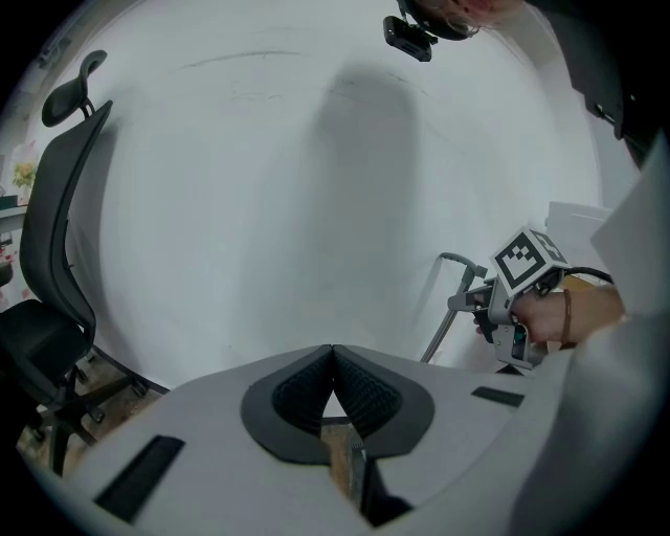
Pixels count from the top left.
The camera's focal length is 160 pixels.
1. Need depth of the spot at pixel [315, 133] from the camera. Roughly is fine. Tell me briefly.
Along the camera's viewing axis, the spot at pixel [315, 133] is 22 cm out.
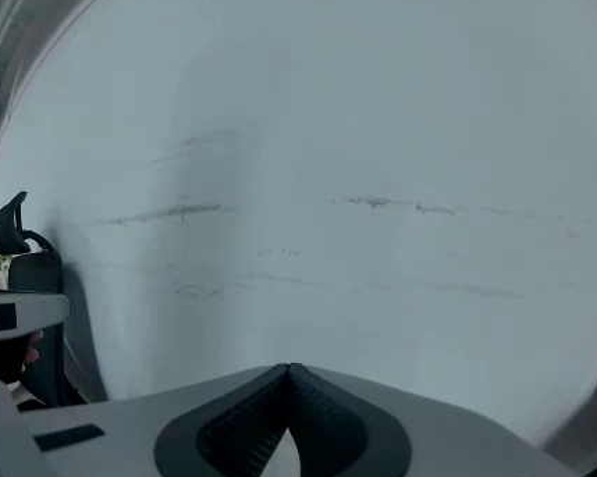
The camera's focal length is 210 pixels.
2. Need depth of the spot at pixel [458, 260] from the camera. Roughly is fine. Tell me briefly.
Along the camera's viewing axis, the spot at pixel [458, 260] is 23 cm out.
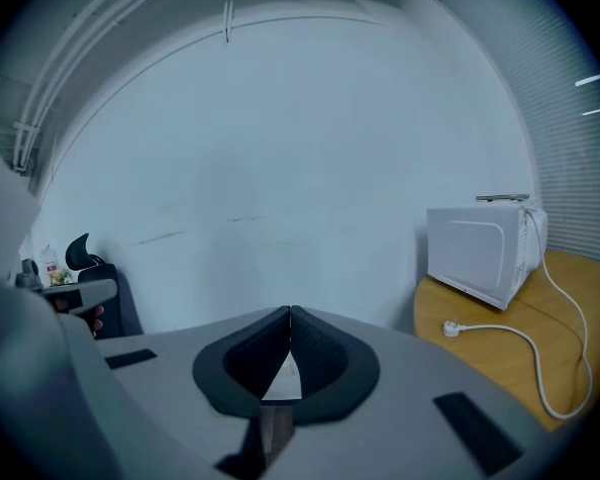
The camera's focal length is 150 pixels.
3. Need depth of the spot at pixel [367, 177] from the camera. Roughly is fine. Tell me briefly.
Along the camera's viewing axis, the spot at pixel [367, 177] is 47 cm out.
